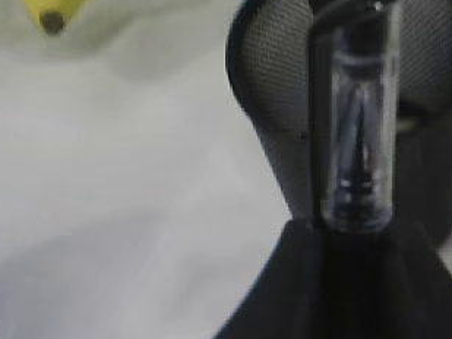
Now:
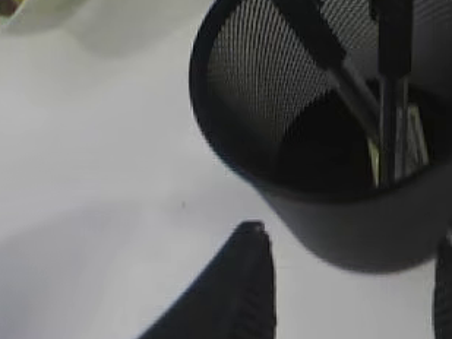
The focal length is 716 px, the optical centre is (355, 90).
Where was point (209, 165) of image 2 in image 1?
[223, 174]
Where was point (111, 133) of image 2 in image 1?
[137, 145]
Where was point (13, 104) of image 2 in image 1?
[51, 117]
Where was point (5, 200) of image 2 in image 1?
[39, 201]
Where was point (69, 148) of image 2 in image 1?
[99, 156]
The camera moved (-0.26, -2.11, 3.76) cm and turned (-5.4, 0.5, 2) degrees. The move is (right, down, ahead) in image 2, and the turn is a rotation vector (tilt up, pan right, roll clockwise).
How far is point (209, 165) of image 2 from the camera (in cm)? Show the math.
Match in image 1: (223, 174)
Lens distortion: small
With the camera's turn undone = (223, 174) rotated by (5.4, -0.5, -2) degrees = (219, 111)
Shift in y = 111 − 165 = -54 px
Pixels from centre = 111 − 90 = 21 px
Depth = (focal length × move down − pixels from centre × move ahead) ÷ shift = (716 × (-2.11) − 21 × 3.76) ÷ (-54) = (-1510.76 − 78.96) ÷ (-54) = -1589.72 ÷ (-54) = 29.4 cm
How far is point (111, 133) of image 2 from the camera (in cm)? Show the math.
Match in image 1: (137, 145)
Lens distortion: small
With the camera's turn undone = (137, 145) rotated by (5.4, -0.5, -2) degrees = (132, 85)
Shift in y = 85 − 133 = -48 px
Pixels from centre = 85 − 90 = -5 px
Depth = (focal length × move down − pixels from centre × move ahead) ÷ shift = (716 × (-2.11) − (-5) × 3.76) ÷ (-48) = (-1510.76 − (-18.8)) ÷ (-48) = -1491.96 ÷ (-48) = 31.1 cm
